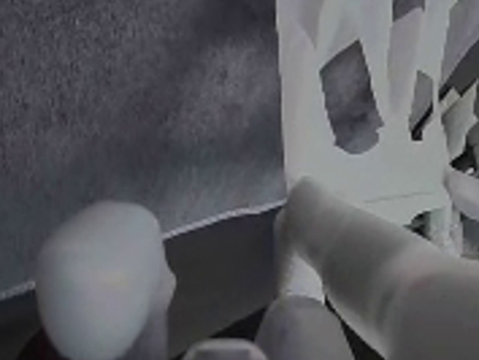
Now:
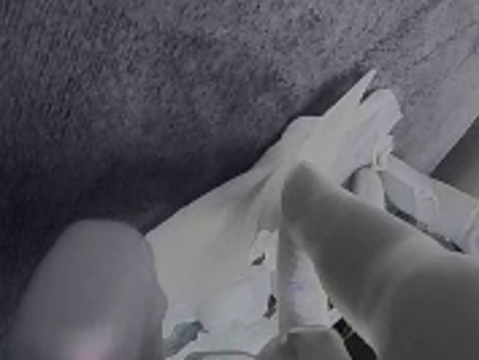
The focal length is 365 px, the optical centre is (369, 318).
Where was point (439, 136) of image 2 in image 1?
out of view
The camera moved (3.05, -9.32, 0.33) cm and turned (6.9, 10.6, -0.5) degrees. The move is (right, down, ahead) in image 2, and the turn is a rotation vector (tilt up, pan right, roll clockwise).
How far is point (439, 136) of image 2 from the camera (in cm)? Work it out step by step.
Match in image 1: out of view, so can't triangulate
Estimated depth: about 22.7 cm
